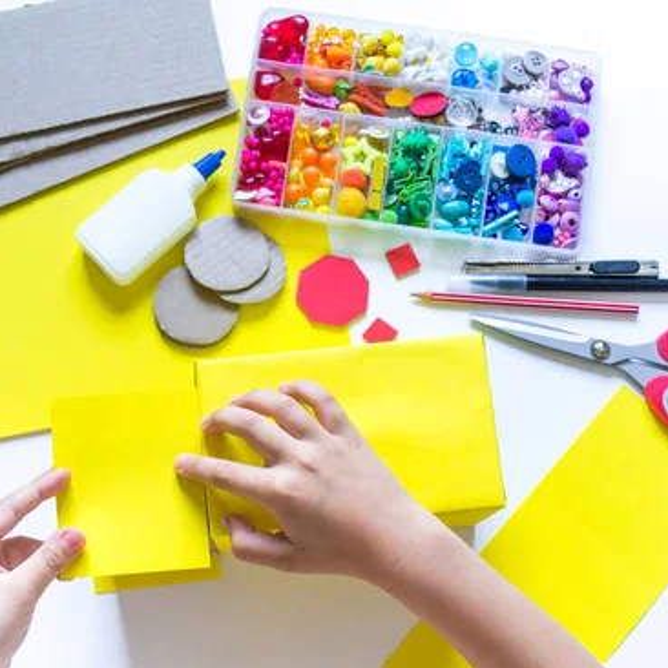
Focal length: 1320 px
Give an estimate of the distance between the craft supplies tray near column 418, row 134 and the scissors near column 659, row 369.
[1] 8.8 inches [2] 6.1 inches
1

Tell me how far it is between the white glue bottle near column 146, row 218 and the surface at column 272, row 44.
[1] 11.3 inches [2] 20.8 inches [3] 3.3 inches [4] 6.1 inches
4

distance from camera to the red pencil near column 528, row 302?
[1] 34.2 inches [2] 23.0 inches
1

